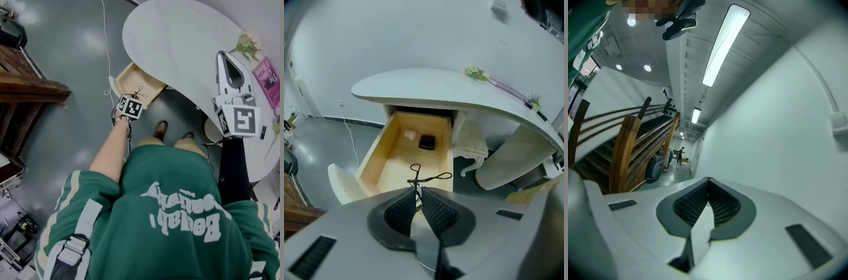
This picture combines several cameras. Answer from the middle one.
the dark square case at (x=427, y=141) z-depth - 34cm
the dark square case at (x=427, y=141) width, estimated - 6cm
